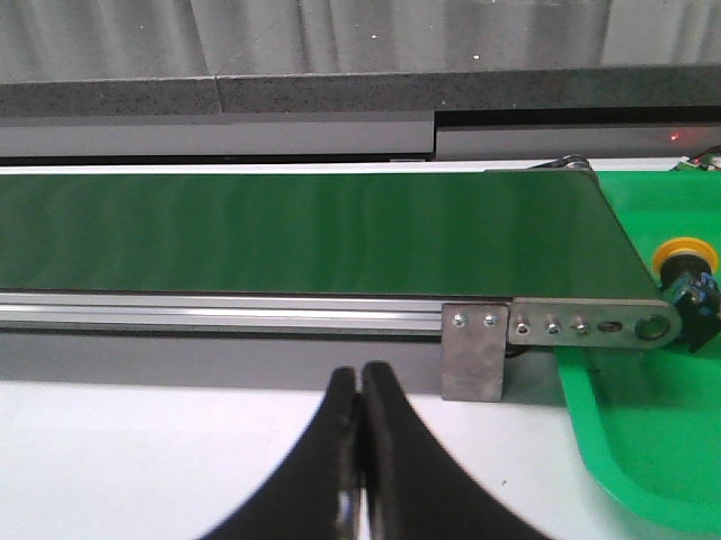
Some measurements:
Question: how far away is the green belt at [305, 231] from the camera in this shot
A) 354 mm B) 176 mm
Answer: A

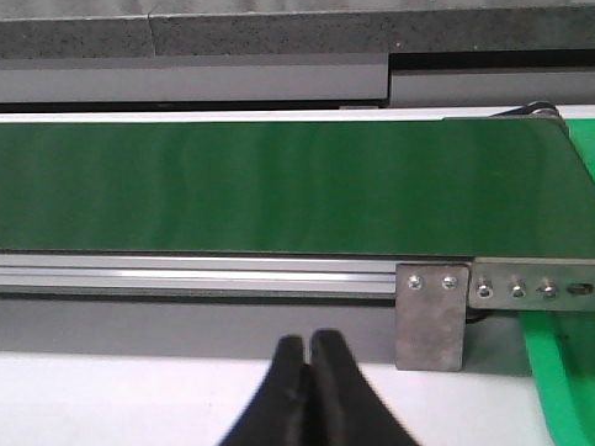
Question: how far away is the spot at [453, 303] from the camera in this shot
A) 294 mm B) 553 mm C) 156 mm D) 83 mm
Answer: A

